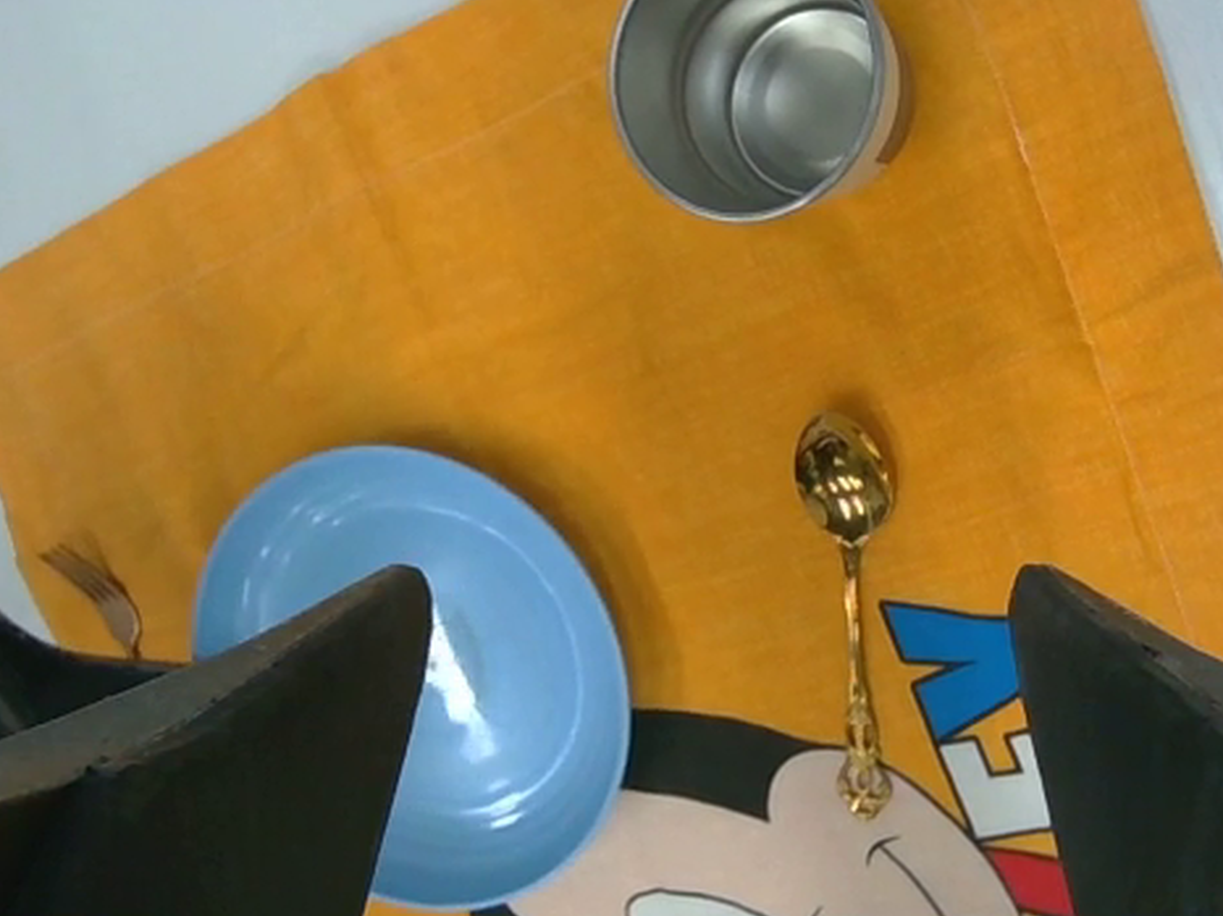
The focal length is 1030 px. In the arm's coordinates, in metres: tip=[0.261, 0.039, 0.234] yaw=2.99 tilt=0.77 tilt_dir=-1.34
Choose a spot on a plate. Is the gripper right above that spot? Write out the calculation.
Plate: at (523, 717)
Going straight down, the gripper lands at: (941, 394)
Gap right in the picture ≈ -0.172 m
Gap up in the picture ≈ -0.148 m
Picture right, in the arm's axes = (cos(yaw), sin(yaw)) = (cos(2.99), sin(2.99)) = (-0.989, 0.151)
Picture up, in the arm's axes = (-sin(yaw), cos(yaw)) = (-0.151, -0.989)
Move = gap right × picture right + gap up × picture up = -0.172 × (-0.989, 0.151) + (-0.148) × (-0.151, -0.989) = (0.192, 0.120) m
Goal = tip + move = (0.261, 0.039) + (0.192, 0.120) = (0.453, 0.159) m
Length of the move = √(0.192² + 0.120²) = 0.226 m
Lined up (within 0.02 m)? 0.226 ≥ 0.02, so no
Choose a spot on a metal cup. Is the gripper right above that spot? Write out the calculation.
Metal cup: at (757, 77)
Going straight down, the gripper lands at: (941, 394)
Gap right in the picture ≈ -0.066 m
Gap up in the picture ≈ 0.107 m
Picture right, in the arm's axes = (cos(yaw), sin(yaw)) = (cos(2.99), sin(2.99)) = (-0.989, 0.151)
Picture up, in the arm's axes = (-sin(yaw), cos(yaw)) = (-0.151, -0.989)
Move = gap right × picture right + gap up × picture up = -0.066 × (-0.989, 0.151) + 0.107 × (-0.151, -0.989) = (0.049, -0.116) m
Goal = tip + move = (0.261, 0.039) + (0.049, -0.116) = (0.310, -0.077) m
Length of the move = √(0.049² + (-0.116)²) = 0.126 m
Lined up (within 0.02 m)? 0.126 ≥ 0.02, so no
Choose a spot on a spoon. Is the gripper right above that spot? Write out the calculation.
Spoon: at (843, 484)
Going straight down, the gripper lands at: (941, 394)
Gap right in the picture ≈ -0.029 m
Gap up in the picture ≈ -0.030 m
Picture right, in the arm's axes = (cos(yaw), sin(yaw)) = (cos(2.99), sin(2.99)) = (-0.989, 0.151)
Picture up, in the arm's axes = (-sin(yaw), cos(yaw)) = (-0.151, -0.989)
Move = gap right × picture right + gap up × picture up = -0.029 × (-0.989, 0.151) + (-0.030) × (-0.151, -0.989) = (0.033, 0.025) m
Goal = tip + move = (0.261, 0.039) + (0.033, 0.025) = (0.294, 0.064) m
Length of the move = √(0.033² + 0.025²) = 0.041 m
Lined up (within 0.02 m)? 0.041 ≥ 0.02, so no
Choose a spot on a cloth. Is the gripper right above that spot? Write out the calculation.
Cloth: at (423, 258)
Going straight down, the gripper lands at: (941, 394)
Gap right in the picture ≈ -0.206 m
Gap up in the picture ≈ 0.045 m
Picture right, in the arm's axes = (cos(yaw), sin(yaw)) = (cos(2.99), sin(2.99)) = (-0.989, 0.151)
Picture up, in the arm's axes = (-sin(yaw), cos(yaw)) = (-0.151, -0.989)
Move = gap right × picture right + gap up × picture up = -0.206 × (-0.989, 0.151) + 0.045 × (-0.151, -0.989) = (0.197, -0.076) m
Goal = tip + move = (0.261, 0.039) + (0.197, -0.076) = (0.458, -0.037) m
Length of the move = √(0.197² + (-0.076)²) = 0.211 m
Lined up (within 0.02 m)? 0.211 ≥ 0.02, so no
